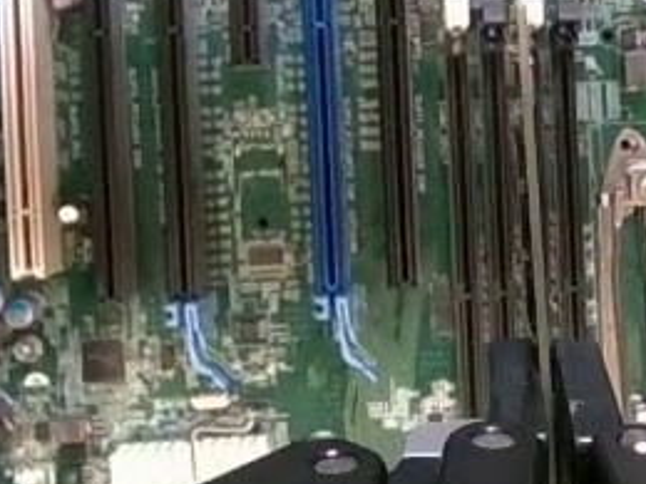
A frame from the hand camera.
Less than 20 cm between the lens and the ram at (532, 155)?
no
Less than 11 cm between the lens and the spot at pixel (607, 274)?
no
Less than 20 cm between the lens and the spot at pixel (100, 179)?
no
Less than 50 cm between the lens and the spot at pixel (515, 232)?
yes
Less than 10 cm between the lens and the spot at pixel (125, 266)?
no
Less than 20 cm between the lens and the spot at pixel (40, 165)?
no
